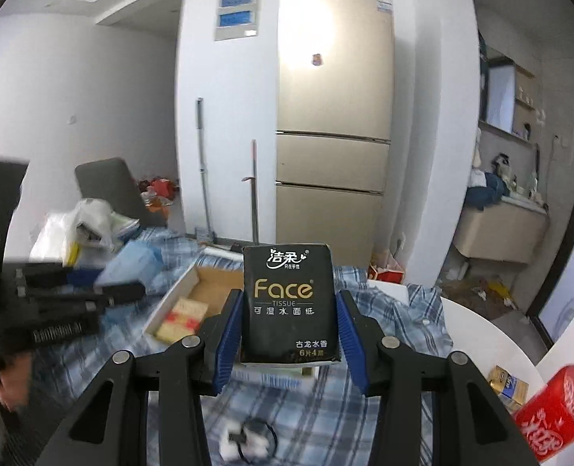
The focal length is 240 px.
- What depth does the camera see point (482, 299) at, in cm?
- Close to 138.7 centimeters.
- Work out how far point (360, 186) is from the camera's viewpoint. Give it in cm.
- Looks like 108.8 centimeters.
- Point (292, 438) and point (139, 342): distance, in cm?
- Looks like 25.8 centimeters.
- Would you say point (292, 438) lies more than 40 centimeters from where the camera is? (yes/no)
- no
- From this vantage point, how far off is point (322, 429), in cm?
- It's roughly 21.3 centimeters from the lens.
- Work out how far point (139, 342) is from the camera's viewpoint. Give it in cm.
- It's about 29.5 centimeters away.
